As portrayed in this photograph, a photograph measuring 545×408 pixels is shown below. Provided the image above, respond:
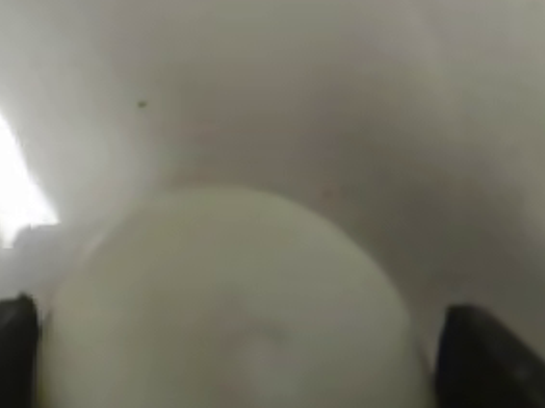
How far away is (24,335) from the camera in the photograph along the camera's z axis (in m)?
0.11

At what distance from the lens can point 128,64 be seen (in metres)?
0.17

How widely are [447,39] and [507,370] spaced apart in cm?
9.1

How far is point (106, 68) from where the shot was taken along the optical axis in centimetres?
16.7

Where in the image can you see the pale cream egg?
(235, 397)

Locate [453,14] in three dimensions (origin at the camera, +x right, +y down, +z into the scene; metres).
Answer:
(0.034, -0.036, 0.177)

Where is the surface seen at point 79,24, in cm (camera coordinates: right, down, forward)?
(-3.5, -3.2, 16.6)

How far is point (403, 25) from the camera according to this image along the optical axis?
17.6cm

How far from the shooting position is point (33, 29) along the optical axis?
0.543ft

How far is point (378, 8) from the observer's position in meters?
0.17

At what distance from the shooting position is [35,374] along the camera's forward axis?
11.1 cm

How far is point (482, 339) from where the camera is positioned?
0.356 feet
